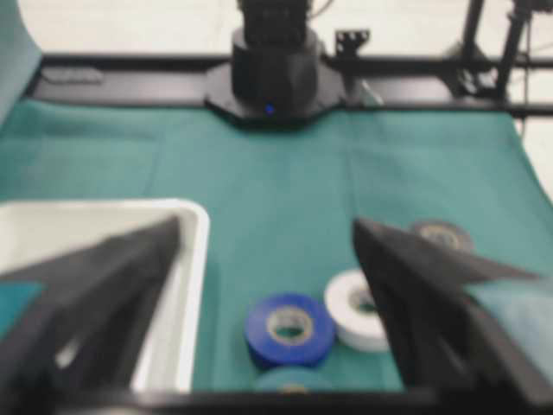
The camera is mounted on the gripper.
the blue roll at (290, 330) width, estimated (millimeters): 75
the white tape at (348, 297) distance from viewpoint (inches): 19
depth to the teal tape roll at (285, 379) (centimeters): 42
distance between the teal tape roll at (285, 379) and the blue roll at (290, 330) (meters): 0.07
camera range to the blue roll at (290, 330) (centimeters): 49
